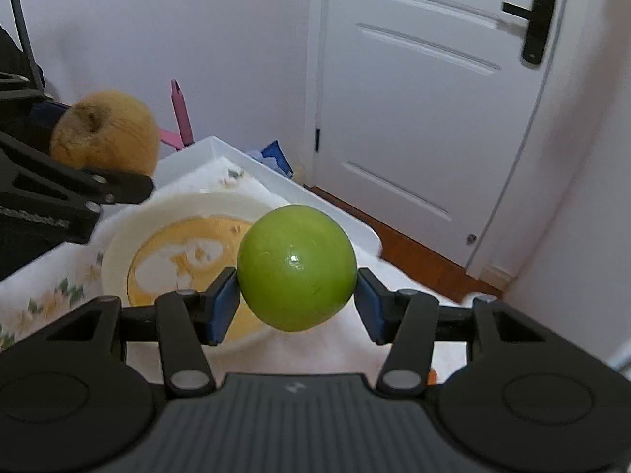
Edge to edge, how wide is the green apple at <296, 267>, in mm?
44 millimetres
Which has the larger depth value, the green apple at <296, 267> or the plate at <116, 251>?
the plate
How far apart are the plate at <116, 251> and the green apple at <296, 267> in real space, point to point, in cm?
28.1 centimetres
